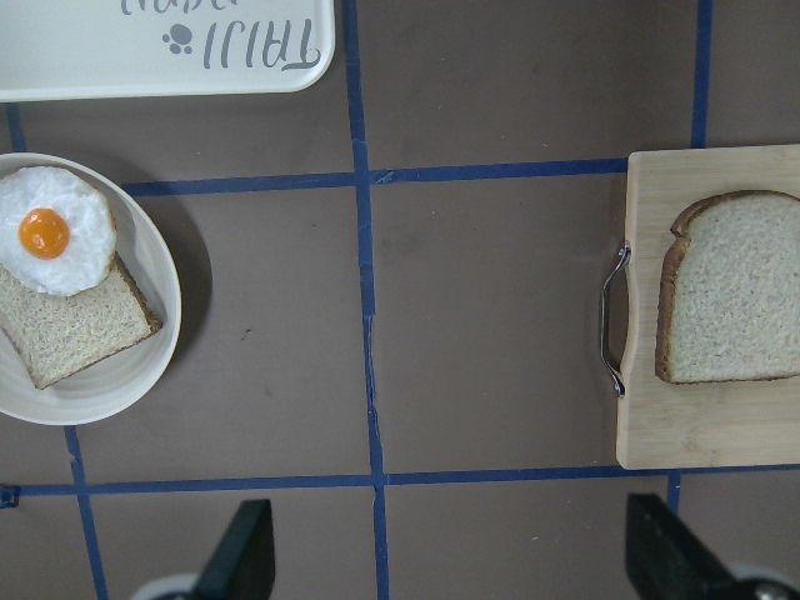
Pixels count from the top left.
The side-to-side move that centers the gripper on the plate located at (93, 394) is 0.250 metres to the left.
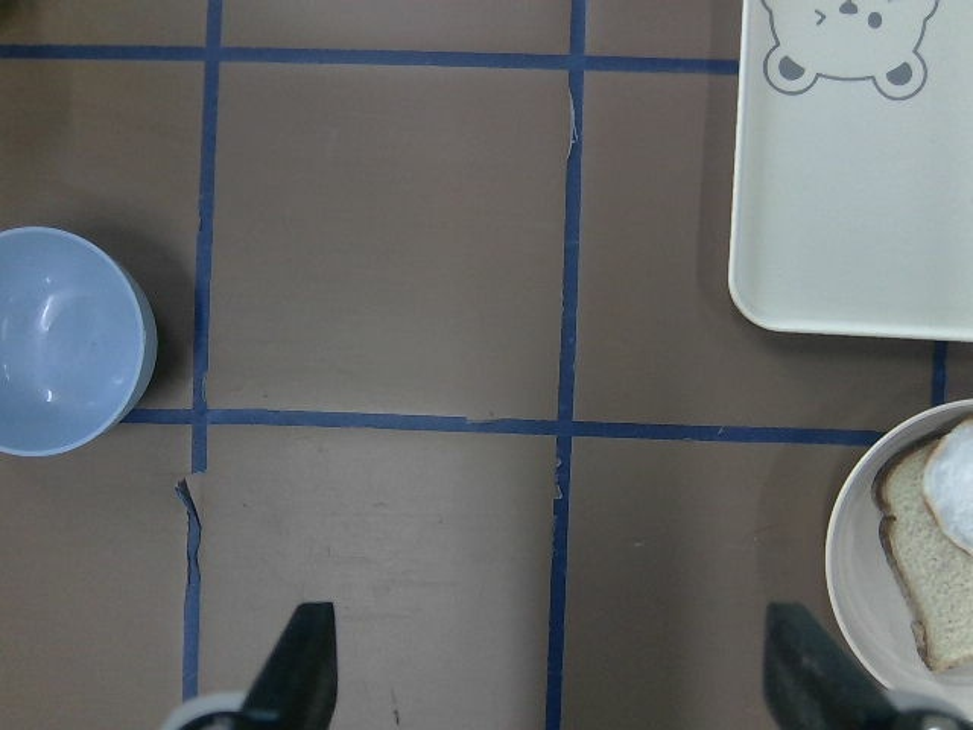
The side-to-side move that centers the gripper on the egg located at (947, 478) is 0.271 metres to the right.
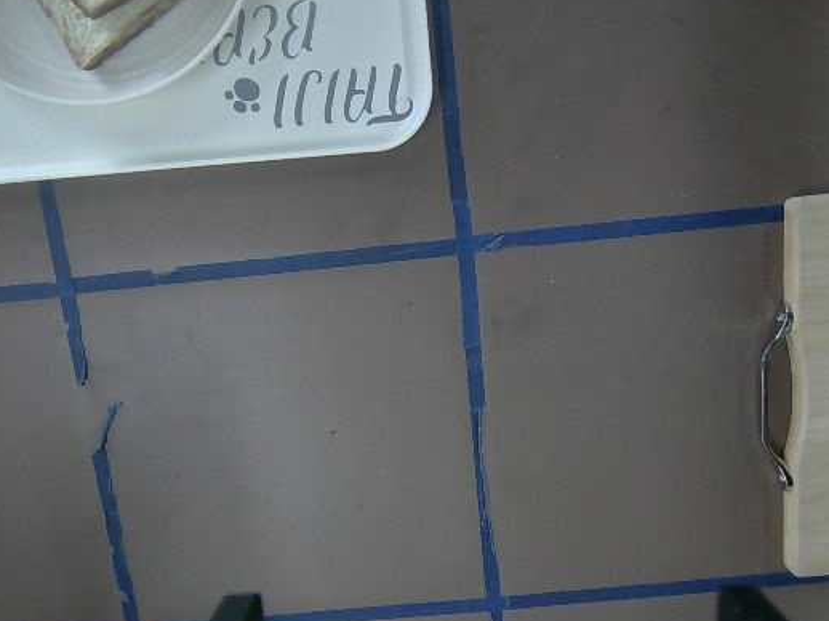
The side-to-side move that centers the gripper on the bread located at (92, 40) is 0.197 metres to the left.
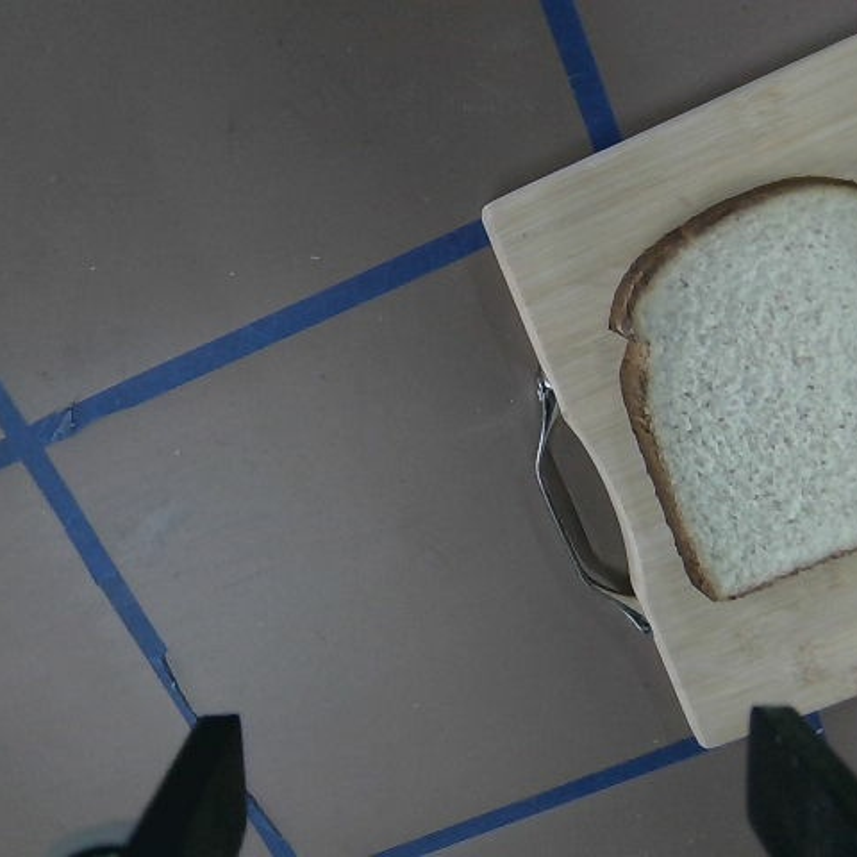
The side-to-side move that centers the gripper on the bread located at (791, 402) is 0.113 metres to the right.
